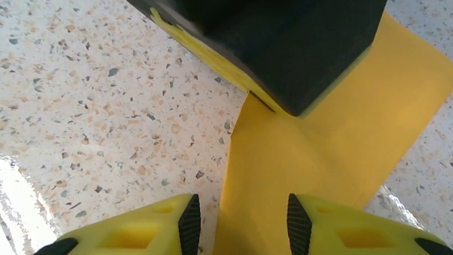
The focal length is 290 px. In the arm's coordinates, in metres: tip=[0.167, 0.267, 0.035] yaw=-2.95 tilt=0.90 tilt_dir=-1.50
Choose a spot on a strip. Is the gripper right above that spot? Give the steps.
Strip: pixel (299, 142)
Spot straight below the gripper: (234, 214)
Offset right in the picture ≈ 0.028 m
Offset up in the picture ≈ 0.030 m
Picture right, in the arm's axes = (cos(yaw), sin(yaw)) = (cos(-2.95), sin(-2.95)) = (-0.982, -0.190)
Picture up, in the arm's axes = (-sin(yaw), cos(yaw)) = (0.190, -0.982)
Move = offset right · picture right + offset up · picture up = 0.028 · (-0.982, -0.190) + 0.030 · (0.190, -0.982) = (-0.022, -0.035) m
Target = tip + move = (0.167, 0.267) + (-0.022, -0.035) = (0.145, 0.232) m
Length of the move = √((-0.022)² + (-0.035)²) = 0.041 m
Lined up (within 0.02 m)? 0.041 ≥ 0.02, so no
